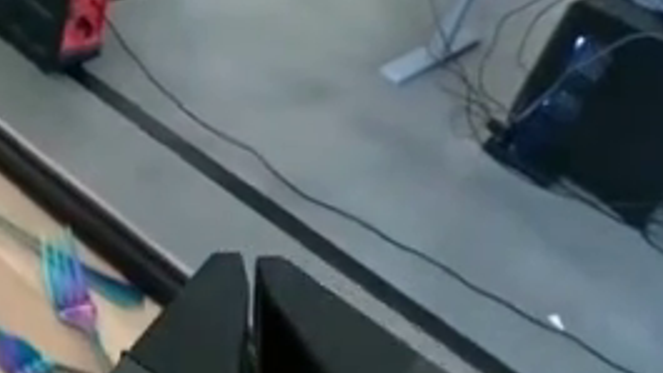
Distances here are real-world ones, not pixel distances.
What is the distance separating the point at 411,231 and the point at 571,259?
0.436 metres

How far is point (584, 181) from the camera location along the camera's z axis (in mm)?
2453

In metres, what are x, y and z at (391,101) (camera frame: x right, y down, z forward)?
(0.172, -0.261, 2.543)

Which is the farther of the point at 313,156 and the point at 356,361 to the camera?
the point at 313,156

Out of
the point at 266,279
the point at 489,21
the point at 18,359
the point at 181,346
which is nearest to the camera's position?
the point at 181,346

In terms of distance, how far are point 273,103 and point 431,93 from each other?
620 mm

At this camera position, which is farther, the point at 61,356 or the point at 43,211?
the point at 43,211

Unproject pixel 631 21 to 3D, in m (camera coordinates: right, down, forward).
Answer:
(0.770, -0.436, 2.289)

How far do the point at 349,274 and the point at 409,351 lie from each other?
175.1 centimetres

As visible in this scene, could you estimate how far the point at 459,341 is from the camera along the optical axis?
179.0 centimetres

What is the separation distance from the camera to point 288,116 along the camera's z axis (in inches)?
89.14

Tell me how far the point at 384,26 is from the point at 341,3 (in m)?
0.185

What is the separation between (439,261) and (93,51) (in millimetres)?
1007

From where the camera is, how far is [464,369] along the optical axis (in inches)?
67.80

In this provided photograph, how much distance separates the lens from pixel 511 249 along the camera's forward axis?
2.139m

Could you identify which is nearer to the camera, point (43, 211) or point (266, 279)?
point (266, 279)

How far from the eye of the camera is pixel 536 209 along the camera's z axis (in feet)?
7.659

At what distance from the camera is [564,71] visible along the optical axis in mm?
2387

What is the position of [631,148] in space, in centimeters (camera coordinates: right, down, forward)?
(78.5, -10.5, 235.6)

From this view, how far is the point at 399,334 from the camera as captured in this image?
1.737 m

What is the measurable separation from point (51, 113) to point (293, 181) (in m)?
0.615

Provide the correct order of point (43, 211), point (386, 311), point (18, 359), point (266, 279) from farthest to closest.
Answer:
point (386, 311) > point (43, 211) > point (18, 359) > point (266, 279)

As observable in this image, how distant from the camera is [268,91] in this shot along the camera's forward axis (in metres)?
2.325
